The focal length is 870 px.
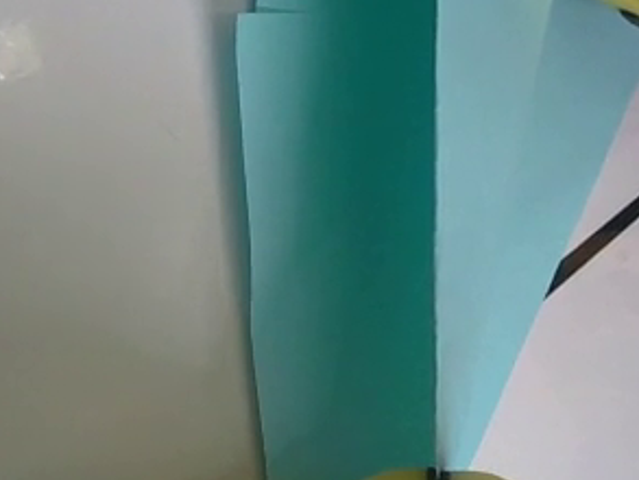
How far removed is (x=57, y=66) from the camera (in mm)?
77

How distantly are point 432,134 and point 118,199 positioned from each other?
3.2cm

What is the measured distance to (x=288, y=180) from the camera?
90 mm

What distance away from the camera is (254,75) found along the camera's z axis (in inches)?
3.49

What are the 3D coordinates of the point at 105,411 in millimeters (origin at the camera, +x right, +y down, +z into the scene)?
(-20, 16, 84)

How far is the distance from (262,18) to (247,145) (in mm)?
13

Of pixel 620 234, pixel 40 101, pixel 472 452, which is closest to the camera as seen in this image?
pixel 40 101

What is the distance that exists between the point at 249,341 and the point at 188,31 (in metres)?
0.03

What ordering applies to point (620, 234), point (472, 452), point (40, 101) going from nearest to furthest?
point (40, 101)
point (472, 452)
point (620, 234)

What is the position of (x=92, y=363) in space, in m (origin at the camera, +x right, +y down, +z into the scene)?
(-0.020, 0.011, 0.082)

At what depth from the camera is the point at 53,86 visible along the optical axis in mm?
77

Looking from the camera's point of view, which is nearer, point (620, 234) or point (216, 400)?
point (216, 400)

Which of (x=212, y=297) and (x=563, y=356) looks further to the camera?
(x=563, y=356)

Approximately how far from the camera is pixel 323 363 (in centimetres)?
9.3

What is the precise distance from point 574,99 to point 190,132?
0.07 m

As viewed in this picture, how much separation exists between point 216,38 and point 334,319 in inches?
1.24

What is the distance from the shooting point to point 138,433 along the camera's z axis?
3.40 inches

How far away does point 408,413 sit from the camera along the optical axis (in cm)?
9.5

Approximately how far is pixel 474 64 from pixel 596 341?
0.247ft

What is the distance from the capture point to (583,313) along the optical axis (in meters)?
0.15

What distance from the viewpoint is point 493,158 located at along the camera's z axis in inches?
3.91

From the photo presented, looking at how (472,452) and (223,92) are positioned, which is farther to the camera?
(472,452)

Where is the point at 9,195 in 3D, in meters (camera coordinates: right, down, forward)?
(-0.025, -0.004, 0.075)
